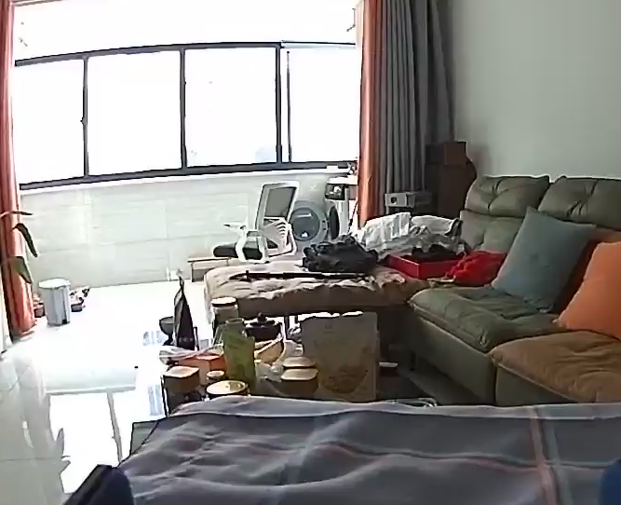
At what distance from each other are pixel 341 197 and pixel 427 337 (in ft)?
8.827

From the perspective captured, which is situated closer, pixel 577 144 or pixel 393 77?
pixel 577 144

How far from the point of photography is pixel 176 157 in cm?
480.6

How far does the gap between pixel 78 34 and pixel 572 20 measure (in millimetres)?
3627

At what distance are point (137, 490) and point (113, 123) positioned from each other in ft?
15.695

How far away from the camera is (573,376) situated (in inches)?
52.59

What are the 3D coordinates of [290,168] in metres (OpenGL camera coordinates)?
(-0.184, 0.735, -4.986)

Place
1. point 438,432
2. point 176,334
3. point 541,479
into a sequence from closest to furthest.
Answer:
point 541,479
point 438,432
point 176,334

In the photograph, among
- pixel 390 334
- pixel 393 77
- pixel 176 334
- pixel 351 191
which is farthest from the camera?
pixel 351 191

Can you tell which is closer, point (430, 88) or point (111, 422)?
point (111, 422)

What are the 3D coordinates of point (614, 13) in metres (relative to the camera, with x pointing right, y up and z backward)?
(1.348, 1.130, -2.195)

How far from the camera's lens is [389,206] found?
3606 millimetres

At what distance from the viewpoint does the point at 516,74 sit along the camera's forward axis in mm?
3057

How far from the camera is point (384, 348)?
2.486 m

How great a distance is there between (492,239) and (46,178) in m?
3.682

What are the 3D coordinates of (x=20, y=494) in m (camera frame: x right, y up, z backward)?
(-0.959, -0.748, -1.567)

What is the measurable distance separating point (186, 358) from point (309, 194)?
129.59 inches

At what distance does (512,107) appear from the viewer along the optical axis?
3122 mm

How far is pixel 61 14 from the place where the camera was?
3.720 metres

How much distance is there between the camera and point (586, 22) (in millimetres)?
2413

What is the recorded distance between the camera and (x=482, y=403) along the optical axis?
181.9cm

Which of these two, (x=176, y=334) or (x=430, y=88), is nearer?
(x=176, y=334)

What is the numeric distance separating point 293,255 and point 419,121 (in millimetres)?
1272
